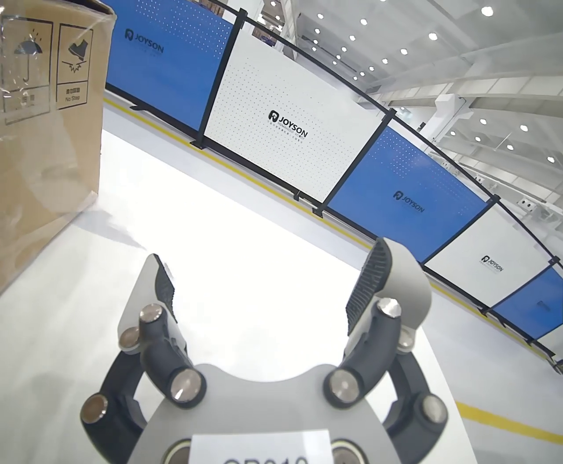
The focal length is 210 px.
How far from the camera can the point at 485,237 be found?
220.1cm

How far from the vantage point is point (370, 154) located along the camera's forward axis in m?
2.05

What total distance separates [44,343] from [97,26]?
8.94 inches

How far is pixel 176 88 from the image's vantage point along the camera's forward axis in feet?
6.48

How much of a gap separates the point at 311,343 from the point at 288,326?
30mm

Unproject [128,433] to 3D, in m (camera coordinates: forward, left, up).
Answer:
(0.060, 0.044, -0.059)

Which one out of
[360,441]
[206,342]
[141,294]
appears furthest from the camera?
[206,342]

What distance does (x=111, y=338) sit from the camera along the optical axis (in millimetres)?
149

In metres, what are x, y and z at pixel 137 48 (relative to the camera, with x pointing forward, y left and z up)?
(1.806, 1.274, 1.725)

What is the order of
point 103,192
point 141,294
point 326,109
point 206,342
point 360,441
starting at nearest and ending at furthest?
point 360,441 < point 141,294 < point 206,342 < point 103,192 < point 326,109

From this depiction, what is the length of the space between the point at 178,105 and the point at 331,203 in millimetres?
1891

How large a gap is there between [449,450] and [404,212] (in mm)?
2463

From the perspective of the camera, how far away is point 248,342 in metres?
0.19

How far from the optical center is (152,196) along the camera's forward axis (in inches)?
10.74

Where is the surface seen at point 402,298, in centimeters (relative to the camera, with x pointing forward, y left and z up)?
(8.1, -4.9, -2.5)

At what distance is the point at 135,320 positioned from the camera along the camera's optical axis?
0.274 feet

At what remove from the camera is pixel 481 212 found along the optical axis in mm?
2127

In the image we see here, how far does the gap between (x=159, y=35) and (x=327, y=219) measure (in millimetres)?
2320

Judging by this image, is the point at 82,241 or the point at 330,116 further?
the point at 330,116

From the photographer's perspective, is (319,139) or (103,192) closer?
(103,192)

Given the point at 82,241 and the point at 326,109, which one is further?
the point at 326,109

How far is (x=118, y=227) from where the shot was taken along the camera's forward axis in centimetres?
21.7

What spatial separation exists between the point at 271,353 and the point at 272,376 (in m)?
0.02
